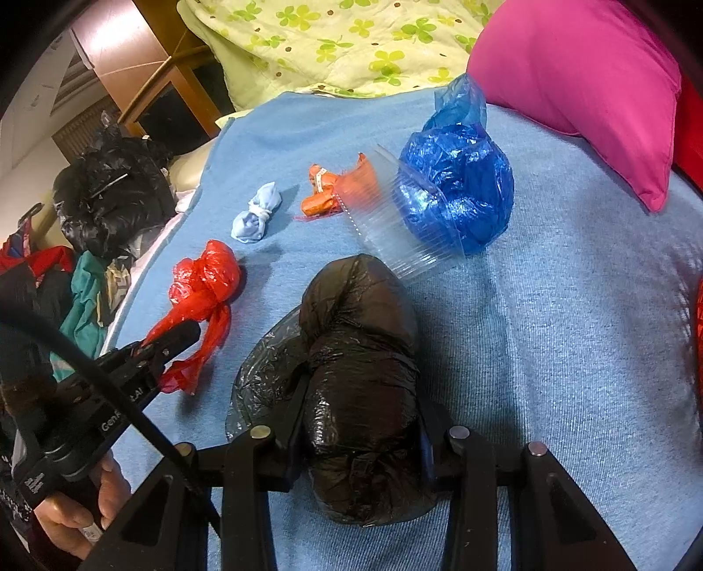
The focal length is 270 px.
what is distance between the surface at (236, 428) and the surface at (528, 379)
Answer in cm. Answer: 14 cm
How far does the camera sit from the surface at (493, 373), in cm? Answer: 11 cm
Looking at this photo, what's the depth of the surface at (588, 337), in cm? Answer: 10 cm
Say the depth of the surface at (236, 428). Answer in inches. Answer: 5 in
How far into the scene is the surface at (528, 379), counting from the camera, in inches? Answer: 4 in
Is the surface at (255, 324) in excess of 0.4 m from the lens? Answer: no
